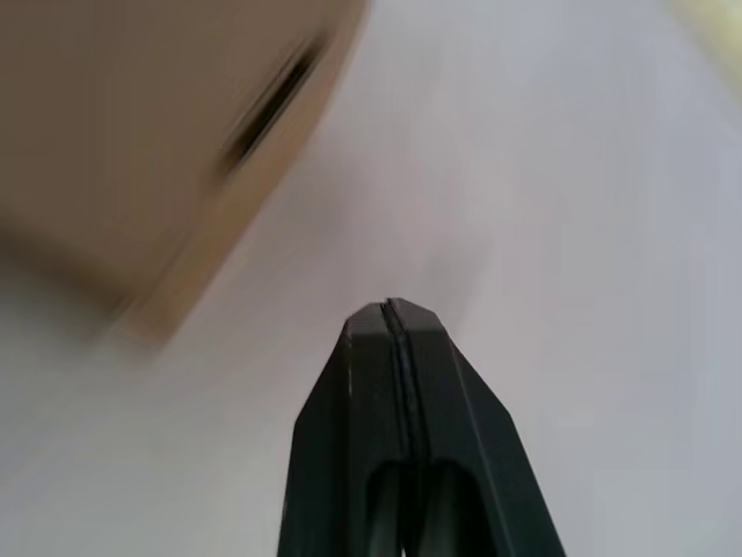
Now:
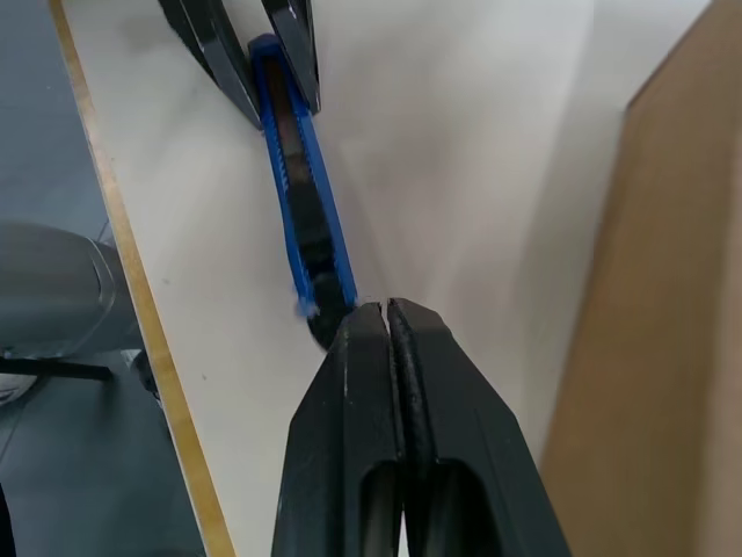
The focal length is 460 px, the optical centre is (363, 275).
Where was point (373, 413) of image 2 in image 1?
on the gripper
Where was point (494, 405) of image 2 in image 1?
on the gripper
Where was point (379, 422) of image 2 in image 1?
on the gripper
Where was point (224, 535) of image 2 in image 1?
out of view
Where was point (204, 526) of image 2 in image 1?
out of view
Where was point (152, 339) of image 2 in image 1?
out of view
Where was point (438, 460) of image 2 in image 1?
on the gripper
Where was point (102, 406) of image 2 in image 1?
out of view
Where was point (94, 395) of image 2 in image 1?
out of view
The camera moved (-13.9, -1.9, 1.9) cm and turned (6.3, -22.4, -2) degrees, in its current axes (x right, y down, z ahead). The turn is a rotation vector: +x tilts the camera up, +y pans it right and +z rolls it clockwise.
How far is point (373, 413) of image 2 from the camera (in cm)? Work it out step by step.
In image 1: it moves with the camera, so can't triangulate
Depth ≈ 6.2 cm
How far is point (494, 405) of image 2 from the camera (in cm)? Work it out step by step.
In image 1: it moves with the camera, so can't triangulate
Depth ≈ 6.5 cm
